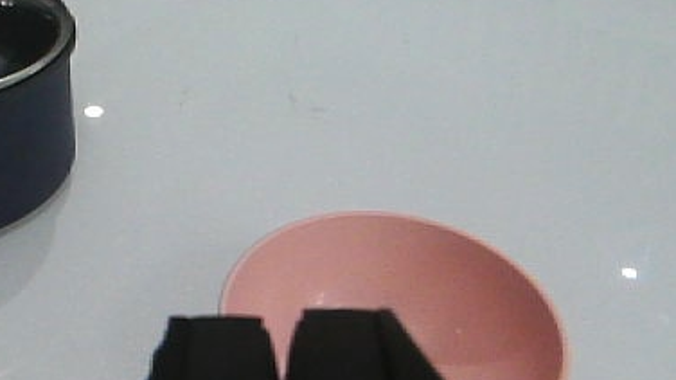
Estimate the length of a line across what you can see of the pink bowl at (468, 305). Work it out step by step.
True span ≈ 13.2 cm
Edge pixels: (242, 257), (564, 364)
Span in the image = √((564 - 242)² + (364 - 257)²) = 339 px
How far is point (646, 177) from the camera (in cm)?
55.0
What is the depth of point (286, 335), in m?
0.39
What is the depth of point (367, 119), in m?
0.59
